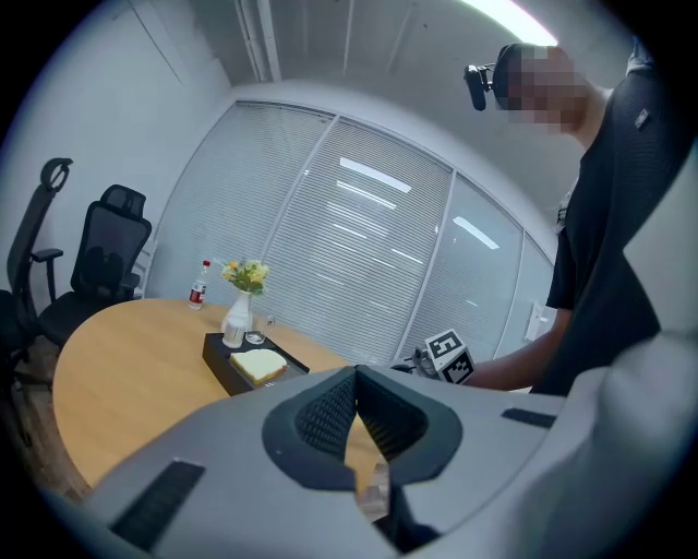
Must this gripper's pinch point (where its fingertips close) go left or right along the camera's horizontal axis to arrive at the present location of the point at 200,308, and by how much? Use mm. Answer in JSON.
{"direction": "left", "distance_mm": 717}

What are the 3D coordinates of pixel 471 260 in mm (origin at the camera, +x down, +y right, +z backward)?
(-172, 1004, -1190)

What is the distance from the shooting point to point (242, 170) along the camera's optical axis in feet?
3.18

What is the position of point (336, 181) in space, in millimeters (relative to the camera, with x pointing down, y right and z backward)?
(-702, -105, -1058)

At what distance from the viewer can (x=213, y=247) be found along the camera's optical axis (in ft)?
3.13

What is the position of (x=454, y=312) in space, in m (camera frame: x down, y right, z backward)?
(0.254, 0.817, -1.172)

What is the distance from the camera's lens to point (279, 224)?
1013 millimetres

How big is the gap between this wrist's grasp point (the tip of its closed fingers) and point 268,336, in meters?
0.75

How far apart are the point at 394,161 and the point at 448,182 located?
0.51 m

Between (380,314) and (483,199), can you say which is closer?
(380,314)

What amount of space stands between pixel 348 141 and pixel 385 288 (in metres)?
1.18

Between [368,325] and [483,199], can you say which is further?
[483,199]

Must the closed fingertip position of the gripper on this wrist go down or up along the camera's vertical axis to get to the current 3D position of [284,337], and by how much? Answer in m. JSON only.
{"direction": "down", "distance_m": 0.235}

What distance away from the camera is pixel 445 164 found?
1.15m

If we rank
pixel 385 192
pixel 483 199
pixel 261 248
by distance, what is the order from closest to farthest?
pixel 261 248
pixel 385 192
pixel 483 199

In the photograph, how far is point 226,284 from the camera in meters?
0.96

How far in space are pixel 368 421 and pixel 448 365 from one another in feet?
0.64

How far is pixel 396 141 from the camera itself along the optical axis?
1.12 meters

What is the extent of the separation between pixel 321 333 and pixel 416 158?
5.125ft

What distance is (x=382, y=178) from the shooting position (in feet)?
3.61

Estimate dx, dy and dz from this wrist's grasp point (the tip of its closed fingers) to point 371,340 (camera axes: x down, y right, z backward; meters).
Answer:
(0.359, 0.131, -0.992)

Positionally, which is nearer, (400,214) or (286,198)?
(286,198)

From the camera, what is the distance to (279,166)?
1.00 m

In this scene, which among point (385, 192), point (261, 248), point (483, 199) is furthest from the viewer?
point (483, 199)

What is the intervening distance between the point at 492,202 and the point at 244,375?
212.6 cm

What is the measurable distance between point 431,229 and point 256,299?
134.1 centimetres

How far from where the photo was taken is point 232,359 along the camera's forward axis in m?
0.34
